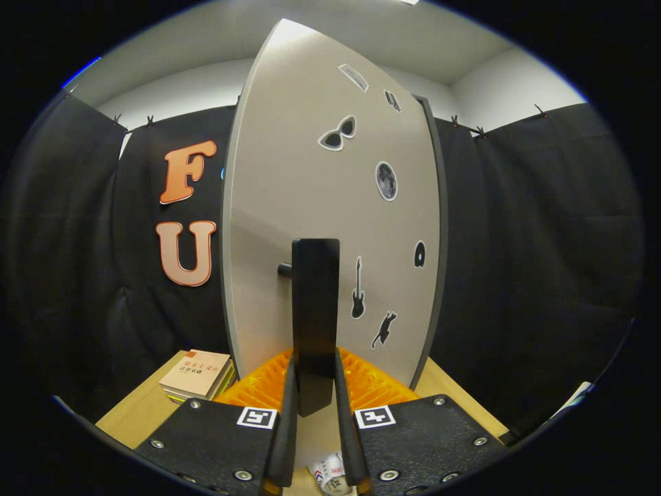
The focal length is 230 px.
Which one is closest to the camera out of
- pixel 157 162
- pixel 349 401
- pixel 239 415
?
pixel 239 415

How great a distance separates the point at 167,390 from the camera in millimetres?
372

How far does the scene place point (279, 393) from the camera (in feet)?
0.279

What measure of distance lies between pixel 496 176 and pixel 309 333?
1187mm

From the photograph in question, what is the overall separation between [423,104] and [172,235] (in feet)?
2.876

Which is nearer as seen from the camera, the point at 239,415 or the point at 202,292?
the point at 239,415

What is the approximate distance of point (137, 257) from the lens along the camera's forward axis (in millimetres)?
696

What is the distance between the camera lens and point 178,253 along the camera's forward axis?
70.1 cm

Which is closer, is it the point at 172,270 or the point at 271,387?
the point at 271,387

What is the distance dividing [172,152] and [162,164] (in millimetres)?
73

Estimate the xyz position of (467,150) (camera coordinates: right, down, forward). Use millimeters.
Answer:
(656, -536, 832)

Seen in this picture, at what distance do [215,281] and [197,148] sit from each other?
23.91 inches

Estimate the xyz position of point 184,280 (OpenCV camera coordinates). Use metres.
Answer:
(-0.540, 0.132, 0.708)

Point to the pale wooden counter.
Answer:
[138,413]

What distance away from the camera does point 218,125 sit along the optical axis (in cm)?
70.9

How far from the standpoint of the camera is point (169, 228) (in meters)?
0.694

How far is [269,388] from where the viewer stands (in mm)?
86

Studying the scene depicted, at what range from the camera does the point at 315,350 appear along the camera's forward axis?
0.371 ft

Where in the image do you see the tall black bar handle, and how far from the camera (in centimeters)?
(315, 310), 11.2 centimeters
